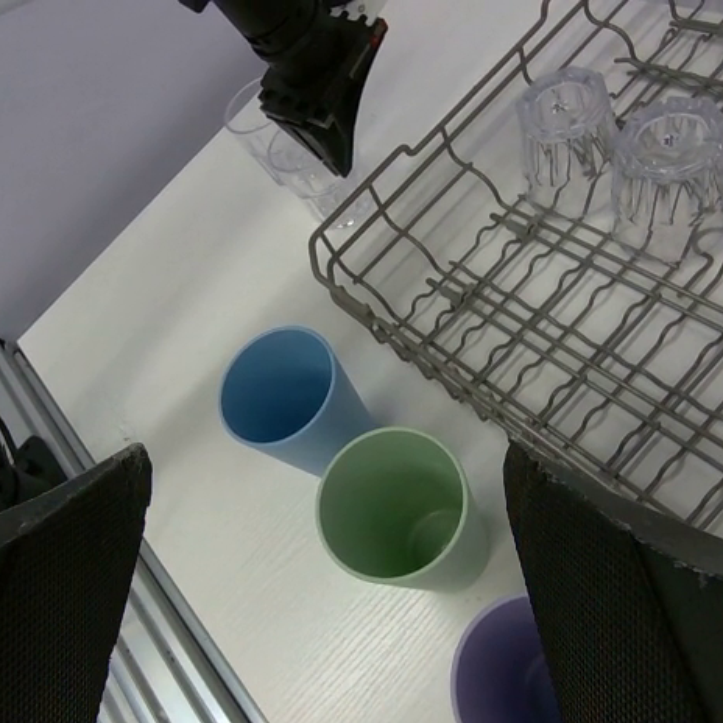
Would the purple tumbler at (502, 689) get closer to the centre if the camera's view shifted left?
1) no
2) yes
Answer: 1
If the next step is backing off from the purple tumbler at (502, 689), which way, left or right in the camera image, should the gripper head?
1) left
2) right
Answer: 1
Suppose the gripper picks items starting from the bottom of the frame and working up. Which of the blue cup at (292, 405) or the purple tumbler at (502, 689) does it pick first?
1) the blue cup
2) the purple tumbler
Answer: 2
